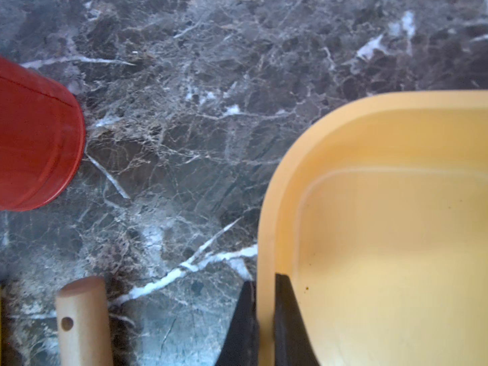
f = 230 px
Input: Robot self-check: advance 0.12 m in gripper direction; still short of the red pencil cup?
a) No
b) Yes
Output: a)
Input: gripper to the red pencil cup: go left or go right?
a) right
b) left
Output: b)
Input: How far in front of the end effector tip, along its axis, is the wooden handle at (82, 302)?
Output: 0.016 m
